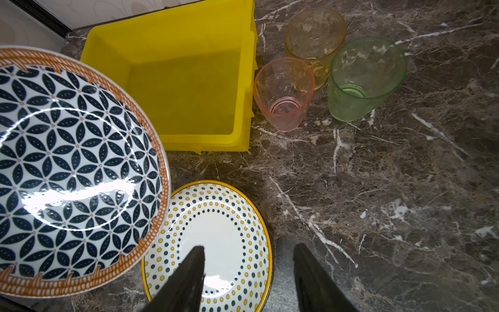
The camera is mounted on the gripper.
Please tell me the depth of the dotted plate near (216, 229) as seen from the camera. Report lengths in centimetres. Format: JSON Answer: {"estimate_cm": 29.0}
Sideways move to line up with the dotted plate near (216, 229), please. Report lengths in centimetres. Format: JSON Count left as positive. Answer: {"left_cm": 5.2}
